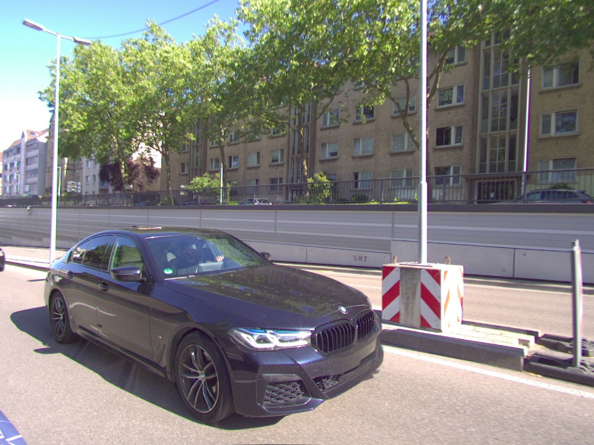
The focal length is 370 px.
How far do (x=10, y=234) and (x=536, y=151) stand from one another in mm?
57267

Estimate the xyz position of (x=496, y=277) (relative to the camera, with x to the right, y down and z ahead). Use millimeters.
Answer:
(6342, 1697, 12180)

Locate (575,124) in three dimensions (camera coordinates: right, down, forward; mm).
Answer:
(16016, -5474, 22205)

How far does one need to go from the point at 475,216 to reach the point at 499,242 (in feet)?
3.43

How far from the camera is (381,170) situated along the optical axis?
2968 centimetres

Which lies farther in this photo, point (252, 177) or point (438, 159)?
point (252, 177)

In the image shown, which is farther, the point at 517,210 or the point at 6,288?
the point at 517,210

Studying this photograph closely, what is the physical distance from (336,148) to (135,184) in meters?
31.1

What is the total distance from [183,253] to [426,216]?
34.3 ft

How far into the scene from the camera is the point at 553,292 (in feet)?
33.5

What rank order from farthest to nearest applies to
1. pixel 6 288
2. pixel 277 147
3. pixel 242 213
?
pixel 277 147, pixel 242 213, pixel 6 288

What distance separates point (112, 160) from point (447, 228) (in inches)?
1861

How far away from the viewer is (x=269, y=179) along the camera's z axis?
3726cm

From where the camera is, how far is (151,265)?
5.28m

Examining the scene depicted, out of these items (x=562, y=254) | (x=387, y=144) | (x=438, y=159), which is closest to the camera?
(x=562, y=254)

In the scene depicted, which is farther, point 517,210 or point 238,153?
point 238,153

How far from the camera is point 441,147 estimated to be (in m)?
26.9

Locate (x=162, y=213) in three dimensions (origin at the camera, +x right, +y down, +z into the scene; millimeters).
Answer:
(-9054, -602, 24329)

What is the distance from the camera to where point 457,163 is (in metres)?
26.2

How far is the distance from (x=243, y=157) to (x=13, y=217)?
104 feet

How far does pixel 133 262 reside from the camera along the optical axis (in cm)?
535

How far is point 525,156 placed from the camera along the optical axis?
2363cm

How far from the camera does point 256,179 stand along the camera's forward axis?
38.5m
